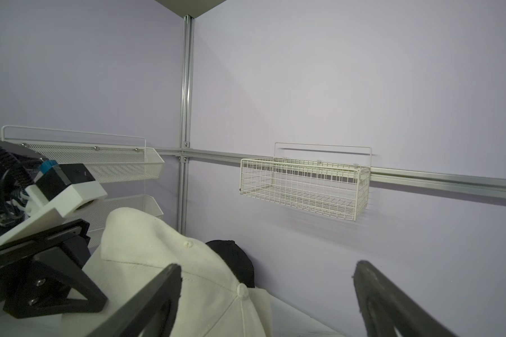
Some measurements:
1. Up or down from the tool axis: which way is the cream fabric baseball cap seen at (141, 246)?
Down.
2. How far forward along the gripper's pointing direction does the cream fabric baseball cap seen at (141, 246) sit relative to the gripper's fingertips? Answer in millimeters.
79 millimeters.
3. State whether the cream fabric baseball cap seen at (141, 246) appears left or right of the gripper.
Left.
